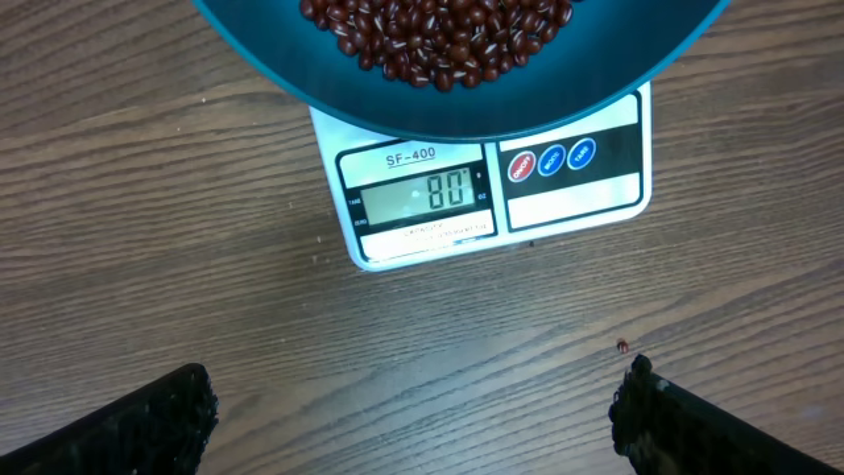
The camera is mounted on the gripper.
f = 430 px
How far apart are the fingertips and the display at x=429, y=193? About 12.3 centimetres.
depth from camera for the blue bowl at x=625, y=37 About 13.9 centimetres.
What left-right and up-down translation of the end effector aligns it with the blue bowl, leaving depth alone? 6.7 centimetres right, 7.0 centimetres up.
